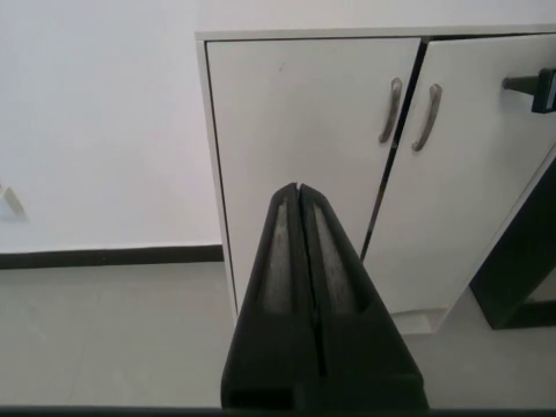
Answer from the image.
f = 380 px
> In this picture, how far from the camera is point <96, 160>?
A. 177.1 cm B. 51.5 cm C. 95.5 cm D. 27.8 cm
C. 95.5 cm
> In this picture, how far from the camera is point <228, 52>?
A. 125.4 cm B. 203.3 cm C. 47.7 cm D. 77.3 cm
C. 47.7 cm
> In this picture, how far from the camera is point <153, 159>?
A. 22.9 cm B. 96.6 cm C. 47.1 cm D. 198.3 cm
B. 96.6 cm
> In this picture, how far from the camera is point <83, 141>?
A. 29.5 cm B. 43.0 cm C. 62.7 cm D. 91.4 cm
D. 91.4 cm
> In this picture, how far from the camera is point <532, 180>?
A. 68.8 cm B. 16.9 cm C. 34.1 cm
A. 68.8 cm
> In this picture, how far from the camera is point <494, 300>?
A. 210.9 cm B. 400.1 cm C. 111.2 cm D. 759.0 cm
C. 111.2 cm
